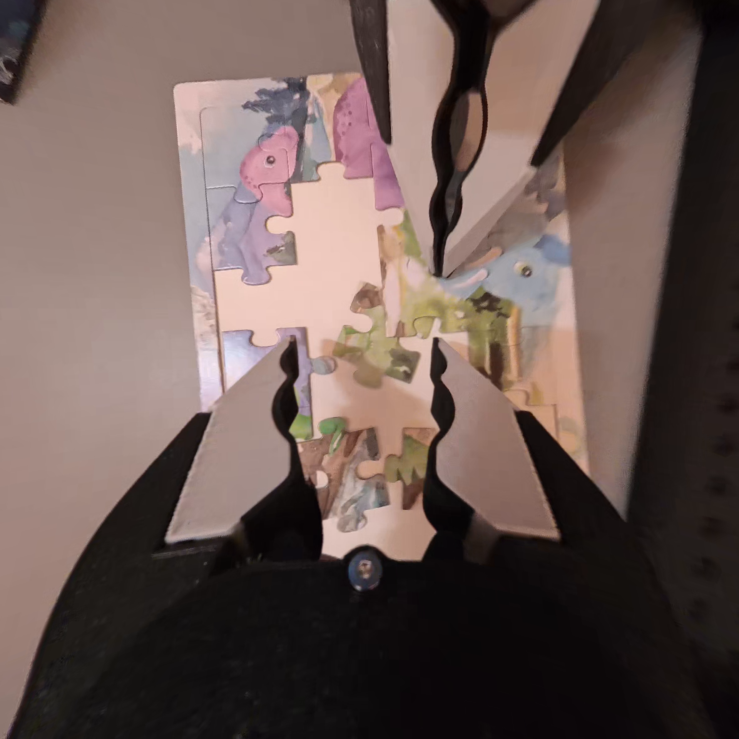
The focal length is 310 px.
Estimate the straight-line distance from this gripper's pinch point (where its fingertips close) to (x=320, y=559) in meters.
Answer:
0.128

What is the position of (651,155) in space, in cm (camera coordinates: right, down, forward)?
(16.3, -12.4, 17.9)

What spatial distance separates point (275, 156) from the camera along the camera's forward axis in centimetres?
17.5

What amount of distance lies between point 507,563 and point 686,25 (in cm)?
30.8

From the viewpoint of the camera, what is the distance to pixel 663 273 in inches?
7.06

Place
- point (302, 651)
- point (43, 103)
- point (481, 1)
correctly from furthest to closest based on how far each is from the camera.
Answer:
point (43, 103) → point (481, 1) → point (302, 651)

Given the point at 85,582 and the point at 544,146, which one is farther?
the point at 544,146

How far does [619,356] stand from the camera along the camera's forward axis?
0.588 ft

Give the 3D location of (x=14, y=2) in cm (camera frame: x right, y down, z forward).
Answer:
(-18.4, -19.0, 16.1)

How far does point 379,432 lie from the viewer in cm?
17.8

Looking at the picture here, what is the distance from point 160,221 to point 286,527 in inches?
7.30

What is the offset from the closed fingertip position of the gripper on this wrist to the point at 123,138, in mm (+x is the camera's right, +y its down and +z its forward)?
(-137, -115, 21)

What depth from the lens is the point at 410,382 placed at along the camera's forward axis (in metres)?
0.177

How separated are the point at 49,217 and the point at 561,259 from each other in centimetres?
29.0

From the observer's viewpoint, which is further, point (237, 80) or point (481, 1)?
point (237, 80)

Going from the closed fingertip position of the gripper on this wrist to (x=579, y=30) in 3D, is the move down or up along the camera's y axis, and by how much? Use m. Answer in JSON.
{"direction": "up", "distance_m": 0.080}

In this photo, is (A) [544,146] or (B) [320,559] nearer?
(A) [544,146]

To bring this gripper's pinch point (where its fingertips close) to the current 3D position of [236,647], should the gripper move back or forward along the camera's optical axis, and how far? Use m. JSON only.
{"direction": "back", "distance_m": 0.110}

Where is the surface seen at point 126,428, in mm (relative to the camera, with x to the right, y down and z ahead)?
(-137, 34, 175)

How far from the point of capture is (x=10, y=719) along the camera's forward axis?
17.5 centimetres

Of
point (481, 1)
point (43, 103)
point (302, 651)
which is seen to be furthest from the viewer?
point (43, 103)

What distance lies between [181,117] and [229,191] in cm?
4.9

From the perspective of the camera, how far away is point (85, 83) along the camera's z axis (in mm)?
173

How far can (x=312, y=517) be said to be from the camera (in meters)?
0.176

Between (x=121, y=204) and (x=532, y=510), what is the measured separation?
0.238m

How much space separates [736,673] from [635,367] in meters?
0.158

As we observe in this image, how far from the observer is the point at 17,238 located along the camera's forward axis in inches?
6.80
